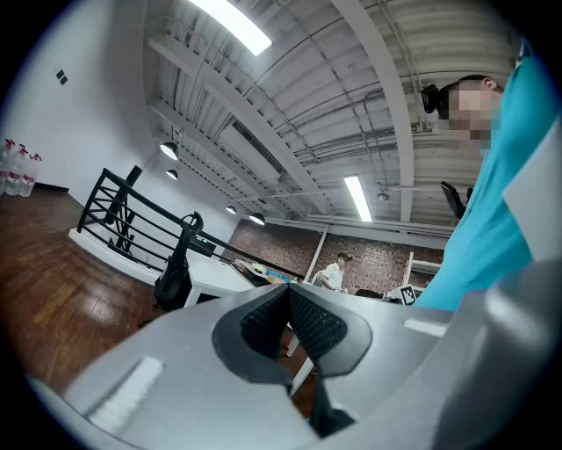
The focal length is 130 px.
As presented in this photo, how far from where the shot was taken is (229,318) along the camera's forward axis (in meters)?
0.057
